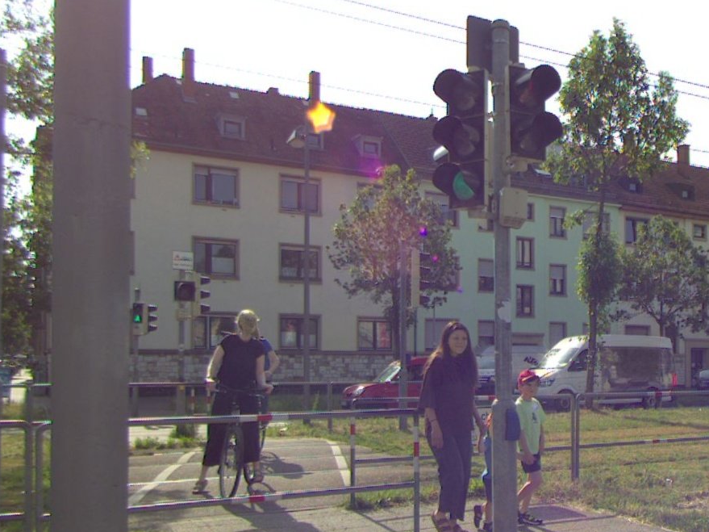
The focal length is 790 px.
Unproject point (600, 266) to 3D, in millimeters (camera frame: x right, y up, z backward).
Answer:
(6008, 35, -18892)

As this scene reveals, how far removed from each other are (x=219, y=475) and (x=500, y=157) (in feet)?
16.2

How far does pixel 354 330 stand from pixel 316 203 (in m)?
6.05

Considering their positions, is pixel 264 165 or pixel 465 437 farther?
pixel 264 165

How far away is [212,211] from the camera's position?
122 ft

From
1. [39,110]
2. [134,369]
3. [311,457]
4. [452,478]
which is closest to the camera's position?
[39,110]

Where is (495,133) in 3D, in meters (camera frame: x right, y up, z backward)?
(0.90, 0.81, -5.05)

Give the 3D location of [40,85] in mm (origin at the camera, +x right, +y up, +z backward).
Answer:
(-1507, 840, -4379)

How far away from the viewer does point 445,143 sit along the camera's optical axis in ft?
16.3

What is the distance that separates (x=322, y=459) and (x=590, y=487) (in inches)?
153

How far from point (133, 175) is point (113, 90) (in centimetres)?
3299

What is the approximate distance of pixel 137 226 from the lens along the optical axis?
118 ft

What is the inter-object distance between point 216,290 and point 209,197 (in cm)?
392

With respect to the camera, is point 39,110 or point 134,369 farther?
point 134,369

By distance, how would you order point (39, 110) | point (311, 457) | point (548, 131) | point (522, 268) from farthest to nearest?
point (522, 268)
point (311, 457)
point (548, 131)
point (39, 110)

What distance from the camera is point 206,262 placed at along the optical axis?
37238 millimetres

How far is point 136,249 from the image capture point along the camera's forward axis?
36.0 meters

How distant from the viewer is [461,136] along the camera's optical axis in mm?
4892

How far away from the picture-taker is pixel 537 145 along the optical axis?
4.80 m

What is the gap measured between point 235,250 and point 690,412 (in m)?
24.4

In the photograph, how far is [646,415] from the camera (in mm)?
16361

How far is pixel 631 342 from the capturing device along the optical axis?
2582 cm

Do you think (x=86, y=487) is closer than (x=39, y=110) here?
No
